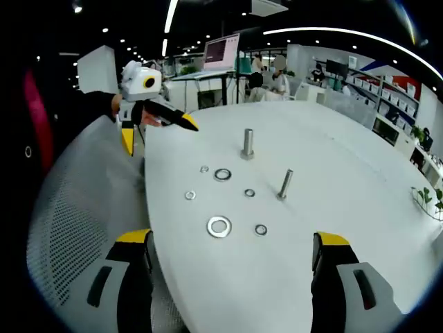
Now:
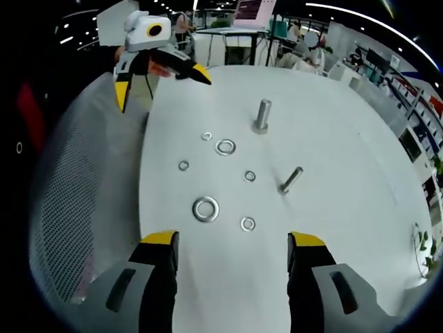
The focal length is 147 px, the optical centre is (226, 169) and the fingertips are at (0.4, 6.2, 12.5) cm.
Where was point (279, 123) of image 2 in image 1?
[263, 148]
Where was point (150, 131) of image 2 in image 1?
[149, 172]
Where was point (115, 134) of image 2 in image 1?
[117, 177]
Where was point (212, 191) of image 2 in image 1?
[220, 211]
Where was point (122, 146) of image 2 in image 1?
[125, 188]
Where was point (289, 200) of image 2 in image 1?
[289, 203]
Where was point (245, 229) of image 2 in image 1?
[259, 235]
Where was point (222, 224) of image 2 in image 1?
[237, 235]
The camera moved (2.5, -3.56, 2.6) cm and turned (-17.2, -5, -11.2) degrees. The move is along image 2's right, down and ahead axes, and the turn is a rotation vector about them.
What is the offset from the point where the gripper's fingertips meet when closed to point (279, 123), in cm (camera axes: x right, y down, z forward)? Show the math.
Same point in image 1: (263, 148)
Lens distortion: too large to triangulate
Depth by eye ≈ 29.5 cm
Right of the camera ≈ 11.4 cm
Down from the camera ≈ -10.0 cm
Offset = (right, down, depth) − fingertips = (11.4, -10.0, 29.5) − (0.4, 6.2, 12.5) = (11.0, -16.2, 17.0) cm
Between the fingers? no
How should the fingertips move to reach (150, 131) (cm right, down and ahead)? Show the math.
Same point in image 1: (149, 172)
Lens distortion: too large to triangulate
Depth by eye ≈ 27.4 cm
Right of the camera ≈ -16.1 cm
Down from the camera ≈ -8.1 cm
Offset = (right, down, depth) − fingertips = (-16.1, -8.1, 27.4) − (0.4, 6.2, 12.5) = (-16.5, -14.3, 14.9) cm
Between the fingers? no
